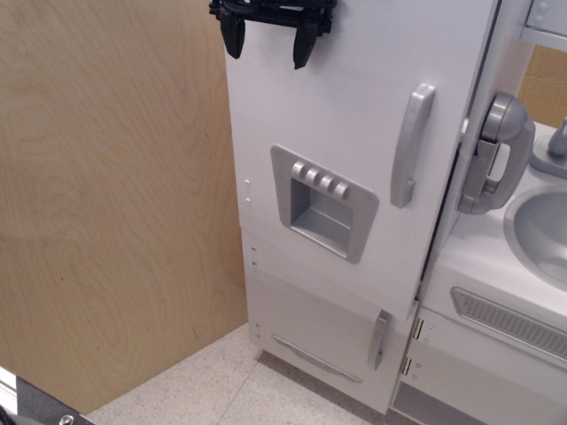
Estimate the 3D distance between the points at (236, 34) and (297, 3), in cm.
5.9
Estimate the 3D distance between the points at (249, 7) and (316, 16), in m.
0.056
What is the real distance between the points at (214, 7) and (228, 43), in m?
0.033
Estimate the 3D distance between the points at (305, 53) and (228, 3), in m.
0.077
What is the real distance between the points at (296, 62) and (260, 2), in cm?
6.9
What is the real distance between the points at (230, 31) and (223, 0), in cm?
2.5
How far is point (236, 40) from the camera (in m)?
0.459
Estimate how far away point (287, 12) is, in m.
0.445
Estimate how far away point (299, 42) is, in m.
0.451
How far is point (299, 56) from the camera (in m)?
0.467
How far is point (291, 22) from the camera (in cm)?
44.5
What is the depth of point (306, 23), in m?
0.437
